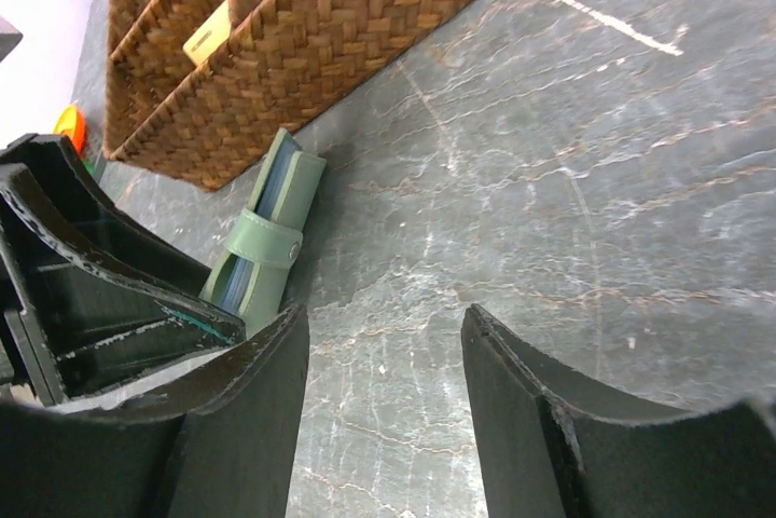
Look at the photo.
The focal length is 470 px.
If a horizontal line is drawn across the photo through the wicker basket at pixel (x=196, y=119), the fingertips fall below it.
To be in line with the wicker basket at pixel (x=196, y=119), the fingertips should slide 11.8 centimeters to the left.
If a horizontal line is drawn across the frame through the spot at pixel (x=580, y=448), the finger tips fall above it.
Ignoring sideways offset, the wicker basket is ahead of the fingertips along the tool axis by 16.6 centimeters.
